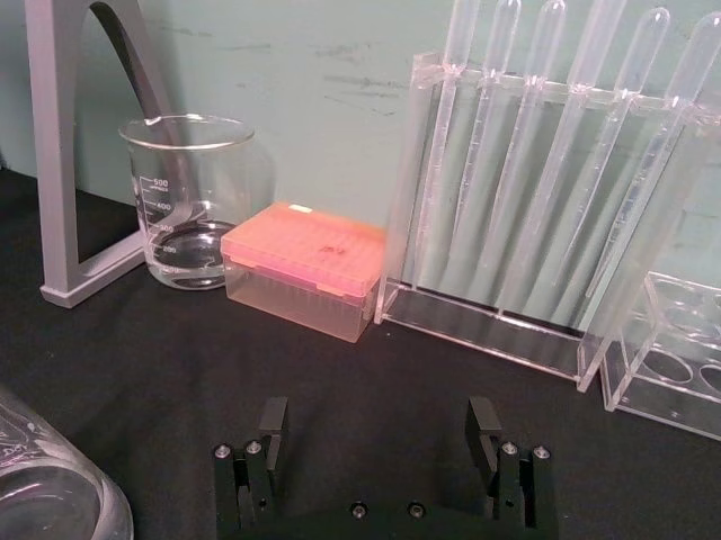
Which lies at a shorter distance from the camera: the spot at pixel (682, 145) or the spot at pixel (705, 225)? The spot at pixel (682, 145) is closest.
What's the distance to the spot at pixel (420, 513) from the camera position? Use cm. That's 10.3 centimetres.
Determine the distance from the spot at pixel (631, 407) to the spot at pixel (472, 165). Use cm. Looks like 19.3 centimetres.
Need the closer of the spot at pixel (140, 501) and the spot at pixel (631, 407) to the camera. The spot at pixel (140, 501) is in front.
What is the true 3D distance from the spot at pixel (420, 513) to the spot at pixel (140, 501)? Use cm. Roughly 16.6 centimetres in a straight line.
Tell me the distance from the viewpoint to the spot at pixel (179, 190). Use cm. About 30.7 centimetres from the camera.
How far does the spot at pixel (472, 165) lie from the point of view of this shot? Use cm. The camera is 32.5 centimetres from the spot at pixel (472, 165).
